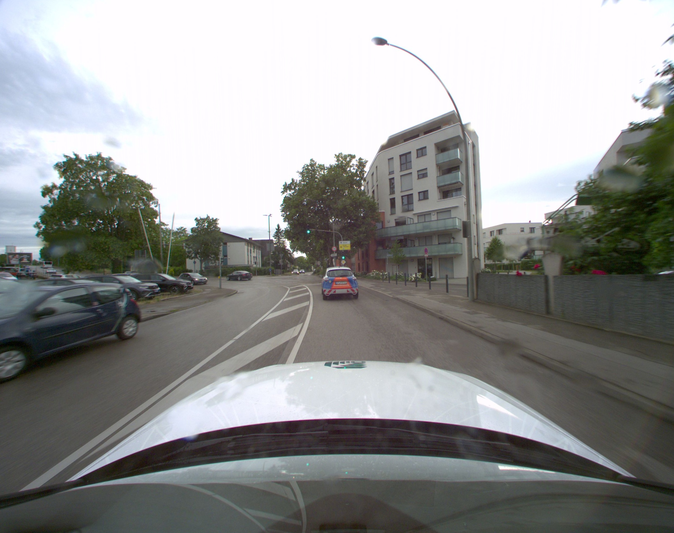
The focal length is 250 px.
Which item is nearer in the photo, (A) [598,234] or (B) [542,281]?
(B) [542,281]

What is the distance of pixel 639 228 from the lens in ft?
19.5

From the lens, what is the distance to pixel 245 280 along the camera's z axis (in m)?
36.5

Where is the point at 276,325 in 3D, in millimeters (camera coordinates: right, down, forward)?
(-1774, 1633, 6860)

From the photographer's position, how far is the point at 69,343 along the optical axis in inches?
191

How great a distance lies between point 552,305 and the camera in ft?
21.8

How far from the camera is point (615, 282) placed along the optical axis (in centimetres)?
510

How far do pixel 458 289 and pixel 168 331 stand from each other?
14981mm

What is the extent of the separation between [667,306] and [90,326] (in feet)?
35.7

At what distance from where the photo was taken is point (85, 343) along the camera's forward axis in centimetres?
535

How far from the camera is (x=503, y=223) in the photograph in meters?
63.4

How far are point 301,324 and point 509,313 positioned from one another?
566 centimetres

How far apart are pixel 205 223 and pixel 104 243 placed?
26.2m

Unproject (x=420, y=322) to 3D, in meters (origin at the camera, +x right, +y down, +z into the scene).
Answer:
(2.10, 1.51, 6.75)

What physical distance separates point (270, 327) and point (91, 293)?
13.0 feet

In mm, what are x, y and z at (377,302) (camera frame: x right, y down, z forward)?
(1508, 1568, 10759)

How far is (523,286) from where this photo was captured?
294 inches

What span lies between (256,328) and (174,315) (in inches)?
215

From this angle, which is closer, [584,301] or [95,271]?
[584,301]

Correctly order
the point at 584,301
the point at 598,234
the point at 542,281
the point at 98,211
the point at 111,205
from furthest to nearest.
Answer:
1. the point at 98,211
2. the point at 111,205
3. the point at 598,234
4. the point at 542,281
5. the point at 584,301

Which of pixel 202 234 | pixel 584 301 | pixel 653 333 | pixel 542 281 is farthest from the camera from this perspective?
pixel 202 234

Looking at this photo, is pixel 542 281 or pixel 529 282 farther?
pixel 529 282

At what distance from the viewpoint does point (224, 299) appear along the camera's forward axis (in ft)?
49.3
